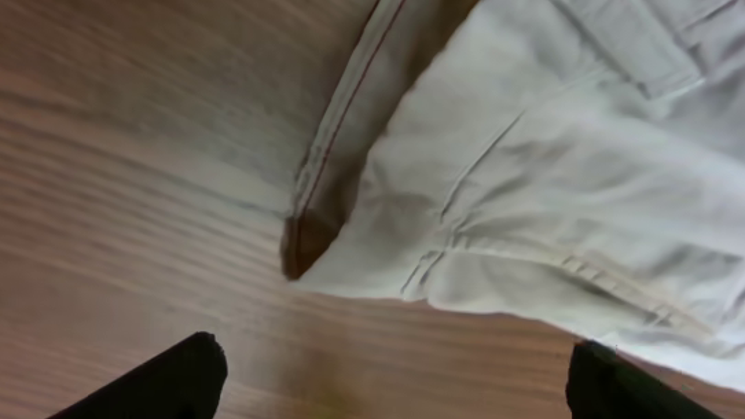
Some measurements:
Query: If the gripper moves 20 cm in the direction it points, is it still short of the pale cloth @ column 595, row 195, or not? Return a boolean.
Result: False
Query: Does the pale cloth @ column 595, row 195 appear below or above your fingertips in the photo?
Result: Above
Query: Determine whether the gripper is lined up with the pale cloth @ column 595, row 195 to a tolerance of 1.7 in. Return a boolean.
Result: False
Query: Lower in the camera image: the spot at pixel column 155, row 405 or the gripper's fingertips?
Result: The spot at pixel column 155, row 405
